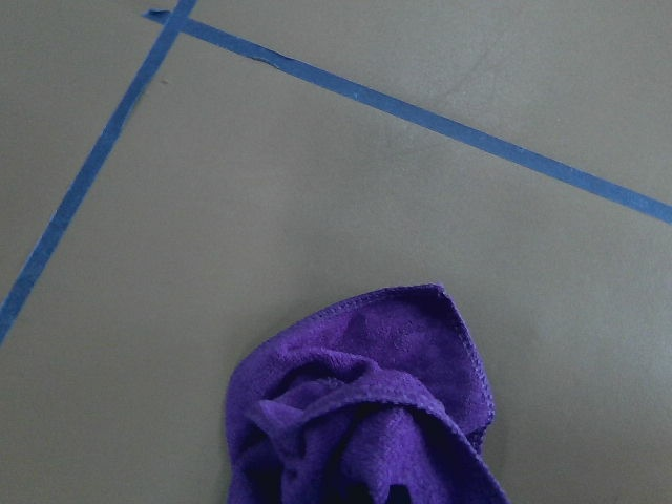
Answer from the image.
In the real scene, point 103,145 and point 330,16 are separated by 148 mm, point to point.
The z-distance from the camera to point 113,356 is 239 mm.
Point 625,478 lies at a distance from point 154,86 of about 317 mm.
